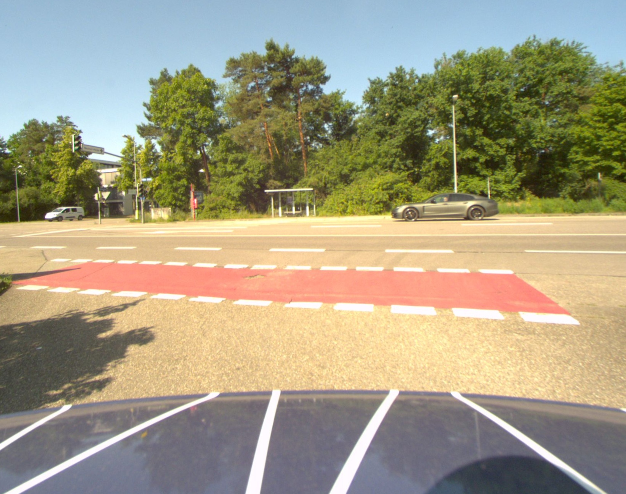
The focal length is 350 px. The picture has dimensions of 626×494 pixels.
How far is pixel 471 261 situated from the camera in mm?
7968

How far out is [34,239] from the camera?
1486 centimetres

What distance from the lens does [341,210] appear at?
28.9 m

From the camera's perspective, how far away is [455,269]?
23.9ft

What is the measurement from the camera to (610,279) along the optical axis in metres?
6.40

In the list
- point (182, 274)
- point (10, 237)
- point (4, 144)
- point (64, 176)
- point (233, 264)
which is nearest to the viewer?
point (182, 274)

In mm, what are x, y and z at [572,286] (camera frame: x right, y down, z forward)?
(4009, 595, 6014)

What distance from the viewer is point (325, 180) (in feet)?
109

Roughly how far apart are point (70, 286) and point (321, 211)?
78.3 ft

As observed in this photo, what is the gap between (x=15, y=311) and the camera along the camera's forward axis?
5081mm

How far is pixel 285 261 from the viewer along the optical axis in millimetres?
8433

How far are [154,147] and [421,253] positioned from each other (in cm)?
4484

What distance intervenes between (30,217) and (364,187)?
47.6m

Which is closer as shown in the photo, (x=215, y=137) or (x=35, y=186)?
(x=215, y=137)

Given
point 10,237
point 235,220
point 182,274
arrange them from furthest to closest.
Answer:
1. point 235,220
2. point 10,237
3. point 182,274

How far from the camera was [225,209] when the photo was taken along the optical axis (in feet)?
105

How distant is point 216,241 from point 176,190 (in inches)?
979

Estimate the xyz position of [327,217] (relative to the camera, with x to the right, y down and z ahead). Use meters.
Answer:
(0.91, -2.09, 24.88)

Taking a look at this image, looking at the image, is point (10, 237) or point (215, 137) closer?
point (10, 237)

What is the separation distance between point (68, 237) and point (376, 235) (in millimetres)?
13805

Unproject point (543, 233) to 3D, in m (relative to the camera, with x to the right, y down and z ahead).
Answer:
(7.20, -0.48, 11.90)

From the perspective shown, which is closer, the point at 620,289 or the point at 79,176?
the point at 620,289

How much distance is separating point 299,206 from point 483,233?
69.5 ft
